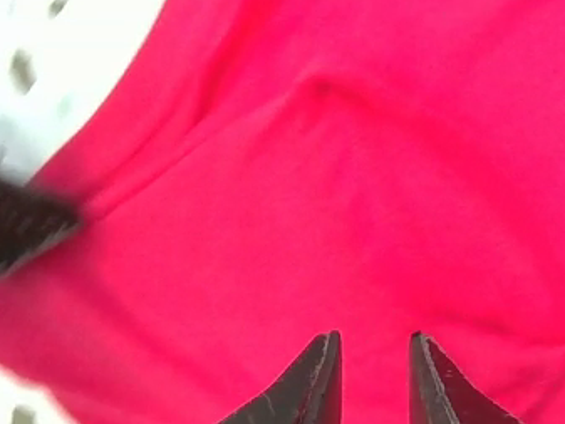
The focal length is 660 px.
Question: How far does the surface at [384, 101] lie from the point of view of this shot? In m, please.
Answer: 0.249 m.

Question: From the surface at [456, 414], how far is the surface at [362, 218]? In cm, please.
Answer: 15.2 cm.

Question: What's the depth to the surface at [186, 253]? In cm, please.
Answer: 27.1 cm.

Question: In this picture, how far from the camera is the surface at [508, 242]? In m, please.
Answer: 0.226 m.

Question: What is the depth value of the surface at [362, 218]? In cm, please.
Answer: 24.2 cm.

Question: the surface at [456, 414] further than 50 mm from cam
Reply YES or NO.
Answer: YES.

